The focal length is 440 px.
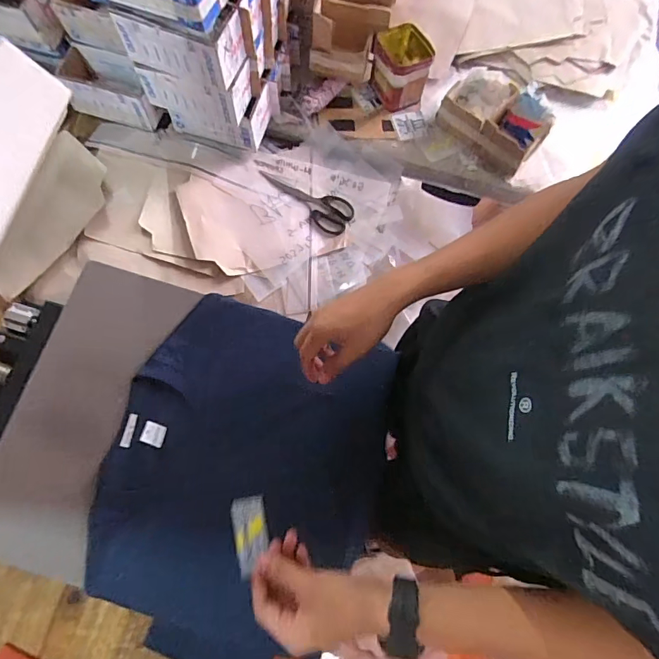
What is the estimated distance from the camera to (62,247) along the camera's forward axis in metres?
0.73

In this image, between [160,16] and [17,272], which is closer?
[160,16]

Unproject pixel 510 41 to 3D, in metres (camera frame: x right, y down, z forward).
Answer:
(0.351, -0.559, 0.858)

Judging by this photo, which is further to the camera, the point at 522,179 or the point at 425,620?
the point at 522,179

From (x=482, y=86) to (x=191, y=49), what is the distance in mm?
515

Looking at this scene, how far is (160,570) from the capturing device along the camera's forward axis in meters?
0.54

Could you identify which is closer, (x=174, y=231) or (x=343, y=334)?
(x=343, y=334)

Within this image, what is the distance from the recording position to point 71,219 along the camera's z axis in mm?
731

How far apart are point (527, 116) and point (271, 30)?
0.46 m

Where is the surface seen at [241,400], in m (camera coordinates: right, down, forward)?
(-0.119, 0.095, 0.598)

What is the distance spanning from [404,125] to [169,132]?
0.43m

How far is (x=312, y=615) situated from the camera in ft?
1.27

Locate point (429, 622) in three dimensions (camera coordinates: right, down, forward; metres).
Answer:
(0.083, 0.243, 0.366)

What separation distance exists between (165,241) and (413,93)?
514 mm

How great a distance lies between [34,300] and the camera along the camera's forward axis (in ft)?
2.38

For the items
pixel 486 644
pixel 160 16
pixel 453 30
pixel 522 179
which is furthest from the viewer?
pixel 453 30

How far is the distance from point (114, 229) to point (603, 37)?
0.98m

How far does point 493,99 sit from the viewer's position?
80.7 centimetres

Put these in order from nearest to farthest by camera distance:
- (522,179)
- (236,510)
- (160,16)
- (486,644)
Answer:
(486,644), (236,510), (160,16), (522,179)

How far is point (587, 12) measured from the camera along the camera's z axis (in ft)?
2.81

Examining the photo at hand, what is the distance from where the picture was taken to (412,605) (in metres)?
0.39

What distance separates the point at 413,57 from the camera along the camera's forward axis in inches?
32.03

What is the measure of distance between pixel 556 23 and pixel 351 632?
1.07 m
